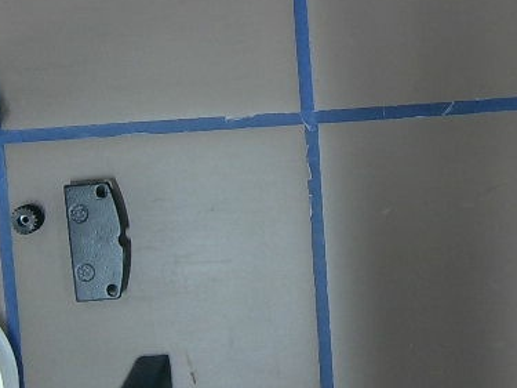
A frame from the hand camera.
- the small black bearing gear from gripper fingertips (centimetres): 39.2
